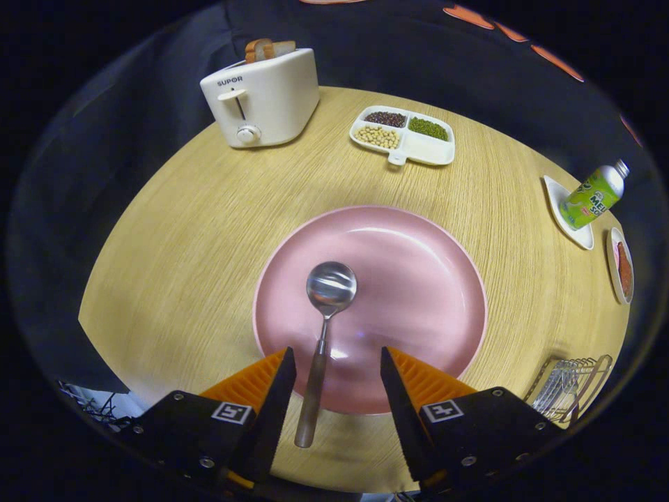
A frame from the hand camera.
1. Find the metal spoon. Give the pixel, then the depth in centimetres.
column 324, row 328, 18 centimetres
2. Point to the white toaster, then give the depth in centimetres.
column 263, row 100, 21 centimetres
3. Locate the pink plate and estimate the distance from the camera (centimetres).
column 415, row 279, 20 centimetres
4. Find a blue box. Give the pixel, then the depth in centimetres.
There isn't a blue box in this view.
